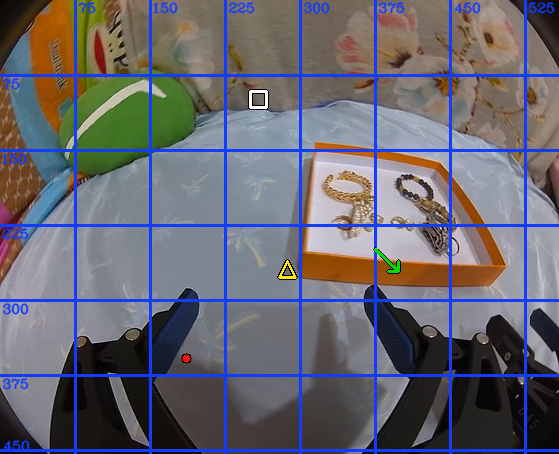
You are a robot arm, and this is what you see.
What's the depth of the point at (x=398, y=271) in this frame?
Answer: 14.0 centimeters
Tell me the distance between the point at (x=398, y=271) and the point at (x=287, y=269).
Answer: 8.8 centimeters
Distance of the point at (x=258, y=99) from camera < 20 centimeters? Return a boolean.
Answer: False
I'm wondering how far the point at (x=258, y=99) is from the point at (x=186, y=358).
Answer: 50.8 centimeters
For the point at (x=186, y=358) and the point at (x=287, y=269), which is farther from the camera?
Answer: The point at (x=287, y=269)
